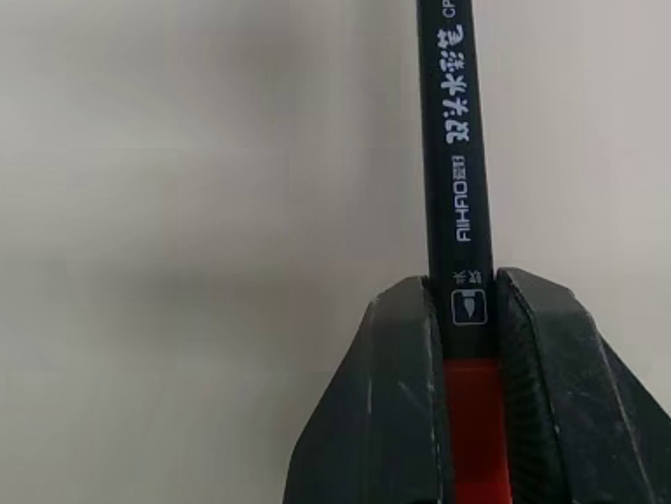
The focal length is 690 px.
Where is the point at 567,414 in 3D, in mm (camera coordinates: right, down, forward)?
(22, 15, 64)

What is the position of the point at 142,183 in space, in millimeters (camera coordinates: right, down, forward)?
(-37, -13, 135)

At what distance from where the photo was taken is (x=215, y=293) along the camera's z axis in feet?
0.408

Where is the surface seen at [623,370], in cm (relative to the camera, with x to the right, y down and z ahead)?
(3.0, 1.2, 6.9)

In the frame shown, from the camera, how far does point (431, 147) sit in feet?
0.314

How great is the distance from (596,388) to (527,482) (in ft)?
0.039

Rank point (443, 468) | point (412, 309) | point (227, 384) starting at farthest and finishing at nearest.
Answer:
point (227, 384)
point (412, 309)
point (443, 468)

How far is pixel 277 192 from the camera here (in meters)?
0.131

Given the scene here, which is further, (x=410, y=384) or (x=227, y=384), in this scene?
(x=227, y=384)

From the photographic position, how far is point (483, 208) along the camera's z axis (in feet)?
0.306

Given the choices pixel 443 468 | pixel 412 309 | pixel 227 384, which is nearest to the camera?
pixel 443 468

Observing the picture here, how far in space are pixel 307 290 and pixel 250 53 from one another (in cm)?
5.3

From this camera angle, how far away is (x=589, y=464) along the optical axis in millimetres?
59

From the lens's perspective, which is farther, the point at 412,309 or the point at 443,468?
the point at 412,309

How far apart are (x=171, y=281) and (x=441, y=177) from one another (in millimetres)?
57

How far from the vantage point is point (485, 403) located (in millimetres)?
87

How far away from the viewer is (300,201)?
129mm

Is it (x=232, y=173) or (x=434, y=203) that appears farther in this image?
(x=232, y=173)

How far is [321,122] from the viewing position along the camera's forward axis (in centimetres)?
13.5

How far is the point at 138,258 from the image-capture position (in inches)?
5.08

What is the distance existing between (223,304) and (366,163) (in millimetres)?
37

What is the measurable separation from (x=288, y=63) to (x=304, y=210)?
0.108 feet
